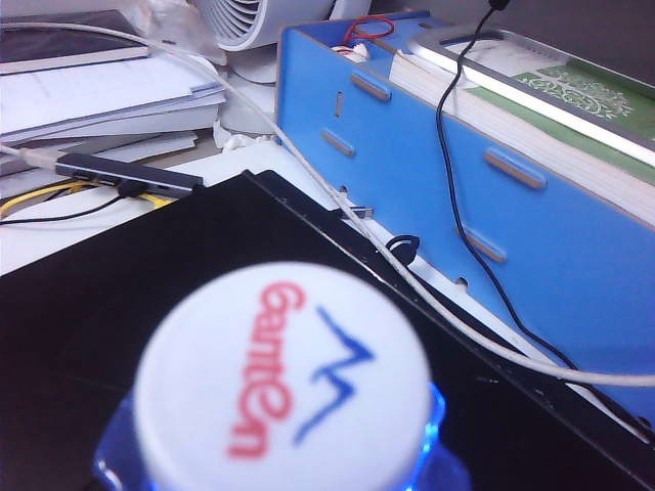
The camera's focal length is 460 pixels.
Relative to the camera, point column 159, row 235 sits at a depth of 32.1 centimetres.
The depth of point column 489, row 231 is 31.9 centimetres.
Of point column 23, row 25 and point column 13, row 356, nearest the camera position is point column 13, row 356.
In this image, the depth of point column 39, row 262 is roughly 29.2 centimetres.
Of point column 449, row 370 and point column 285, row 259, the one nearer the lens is point column 449, row 370.
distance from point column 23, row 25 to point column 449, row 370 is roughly 55.4 centimetres
